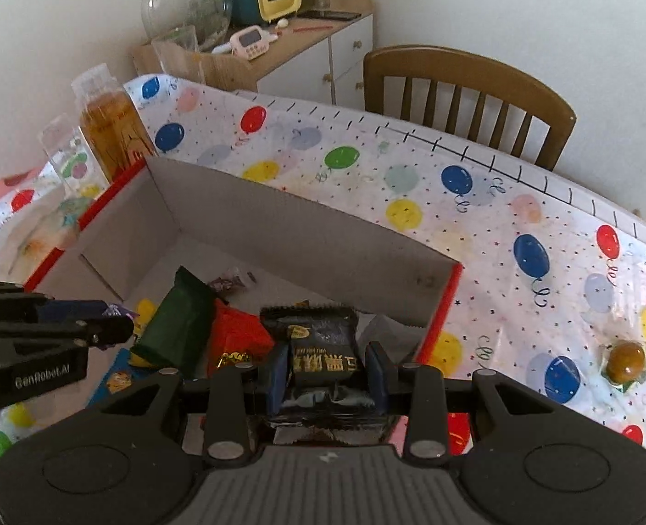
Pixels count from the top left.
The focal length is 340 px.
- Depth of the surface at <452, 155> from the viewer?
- 39.6 cm
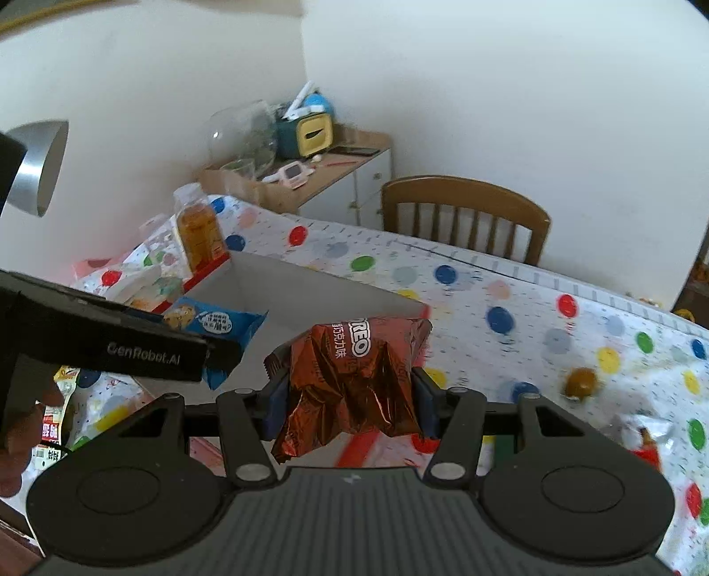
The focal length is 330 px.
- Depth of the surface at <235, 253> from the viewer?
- 42.1 cm
